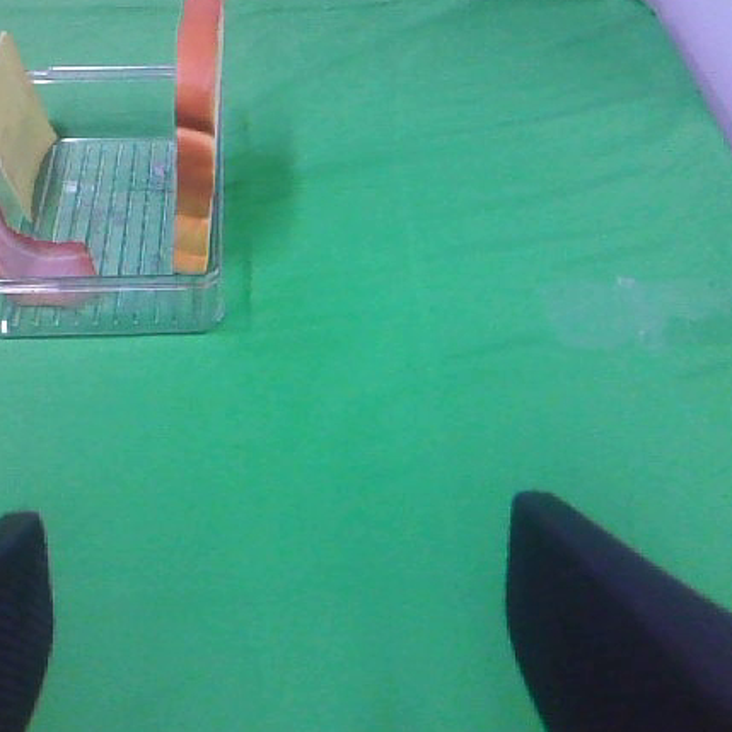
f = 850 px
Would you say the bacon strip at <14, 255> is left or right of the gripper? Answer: left
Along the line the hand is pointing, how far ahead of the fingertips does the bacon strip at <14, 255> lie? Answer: 367 mm
